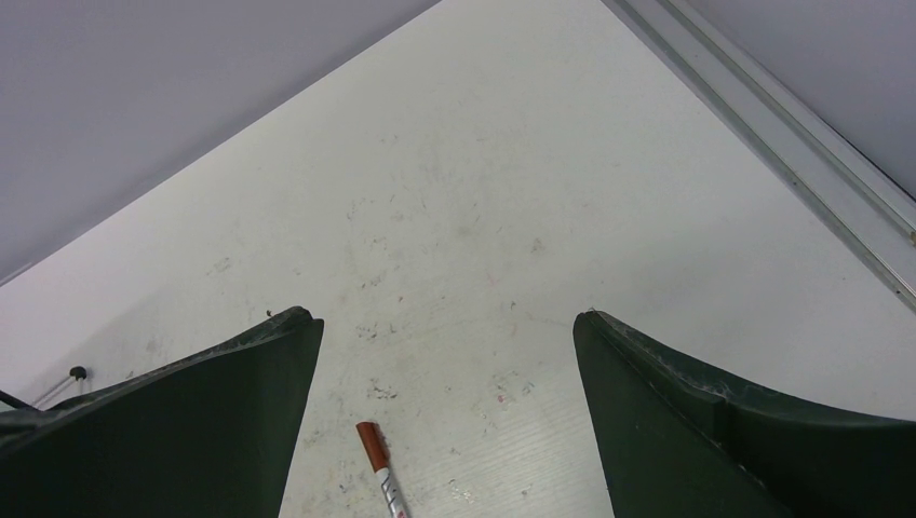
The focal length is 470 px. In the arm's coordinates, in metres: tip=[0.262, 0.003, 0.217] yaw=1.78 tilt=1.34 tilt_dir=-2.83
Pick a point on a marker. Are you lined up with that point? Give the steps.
Marker: at (367, 428)
Where the gripper would land if lowered vertically: (569, 406)
Gap right in the image ≈ -0.161 m
Gap up in the image ≈ -0.011 m
Image right, in the arm's axes = (cos(yaw), sin(yaw)) = (cos(1.78), sin(1.78)) = (-0.208, 0.978)
Image up, in the arm's axes = (-sin(yaw), cos(yaw)) = (-0.978, -0.208)
Move = gap right · image right + gap up · image up = -0.161 · (-0.208, 0.978) + (-0.011) · (-0.978, -0.208) = (0.044, -0.155) m
New position = tip + move = (0.262, 0.003) + (0.044, -0.155) = (0.306, -0.152) m
Distance to move = √(0.044² + (-0.155)²) = 0.161 m
Lined up (within 0.02 m)? 0.161 ≥ 0.02, so no
